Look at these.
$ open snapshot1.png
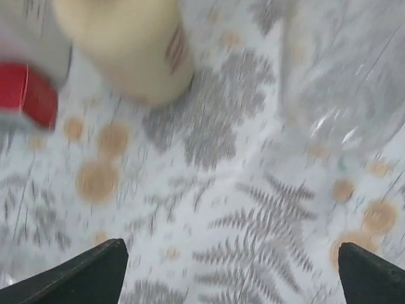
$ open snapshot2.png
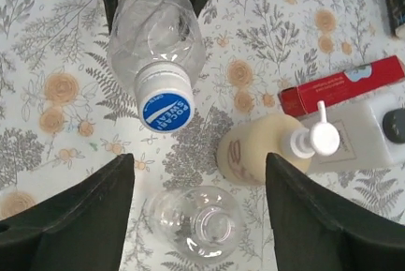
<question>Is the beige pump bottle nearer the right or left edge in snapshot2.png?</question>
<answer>Right.</answer>
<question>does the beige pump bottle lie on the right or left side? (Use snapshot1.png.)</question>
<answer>Left.</answer>
